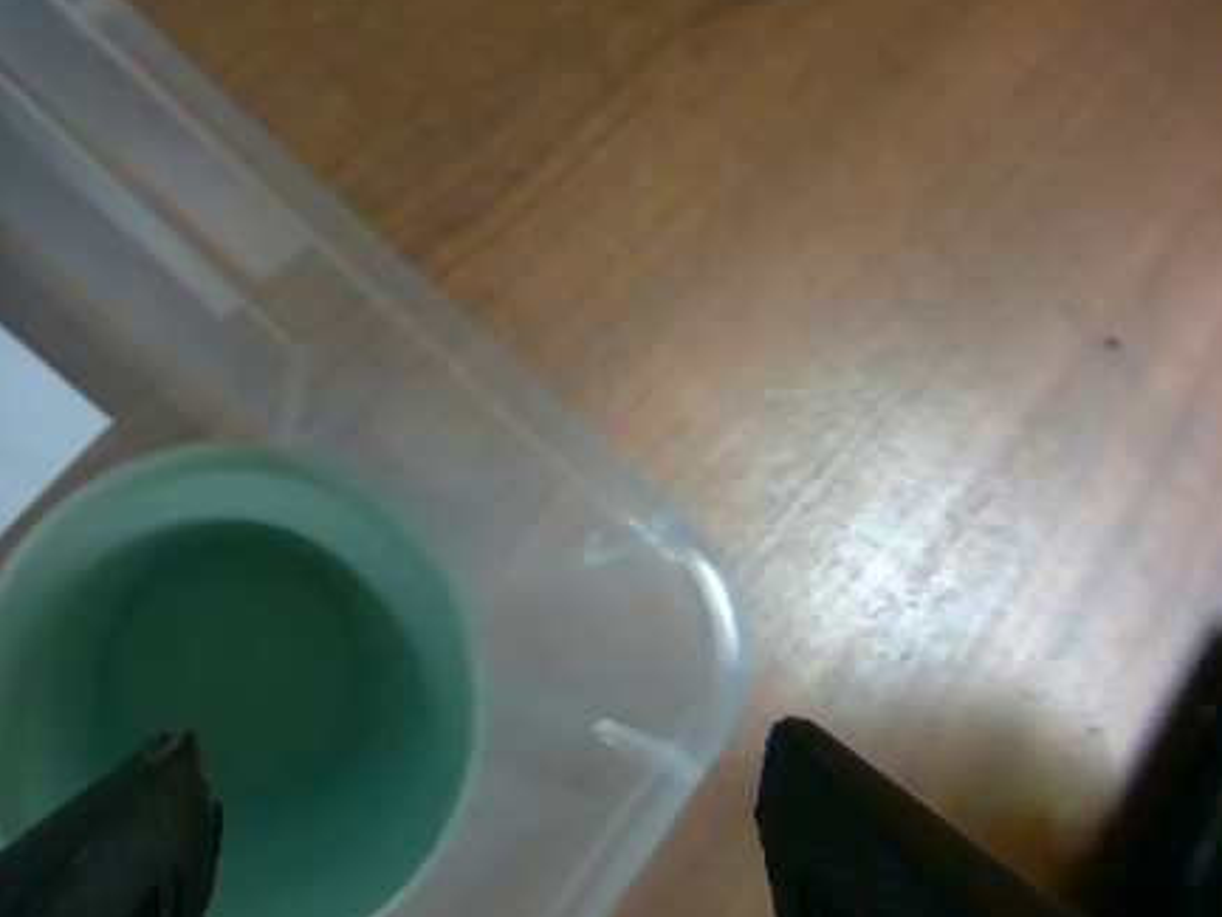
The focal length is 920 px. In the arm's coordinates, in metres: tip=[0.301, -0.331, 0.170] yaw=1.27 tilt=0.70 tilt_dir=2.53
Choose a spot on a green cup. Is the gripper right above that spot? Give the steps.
Green cup: pixel (303, 681)
Where the gripper would land: (345, 693)
Offset right in the picture ≈ -0.010 m
Offset up in the picture ≈ 0.002 m
Picture right, in the arm's axes = (cos(yaw), sin(yaw)) = (cos(1.27), sin(1.27)) = (0.296, 0.955)
Picture up, in the arm's axes = (-sin(yaw), cos(yaw)) = (-0.955, 0.296)
Move = offset right × picture right + offset up × picture up = -0.010 × (0.296, 0.955) + 0.002 × (-0.955, 0.296) = (-0.005, -0.009) m
Target = tip + move = (0.301, -0.331) + (-0.005, -0.009) = (0.296, -0.340) m
Distance to move = √((-0.005)² + (-0.009)²) = 0.010 m
Lined up (within 0.02 m)? 0.010 < 0.02, so yes
